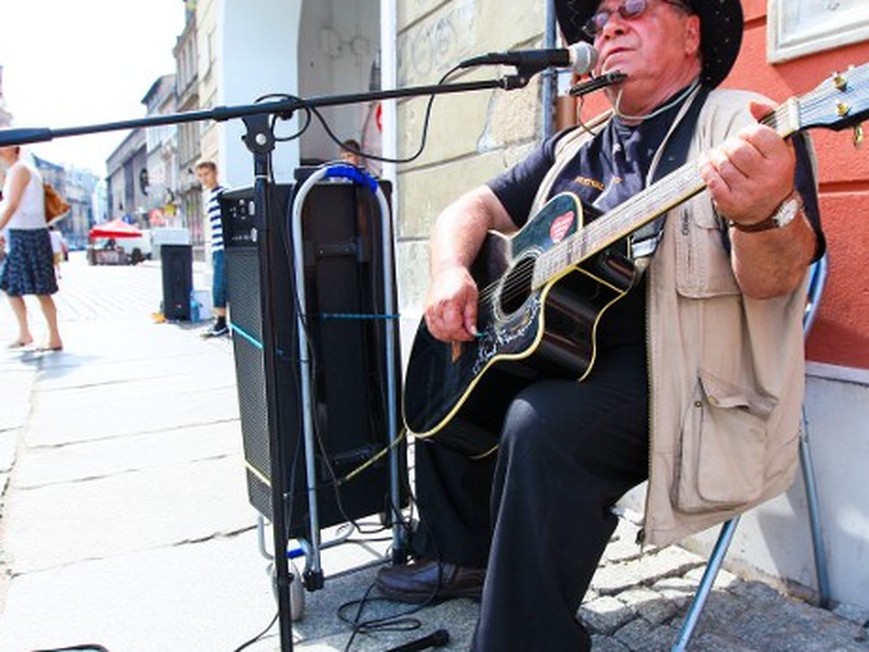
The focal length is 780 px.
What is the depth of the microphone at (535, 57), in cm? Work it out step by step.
Edge pixels: (460, 61), (595, 61)
Physical size across the view ≈ 27.6 cm
Size in pixels = 595 - 460 = 135 px
Distance from the camera = focal length · physical size / size in pixels = 780 · 27.6 / 135 = 159.5 cm
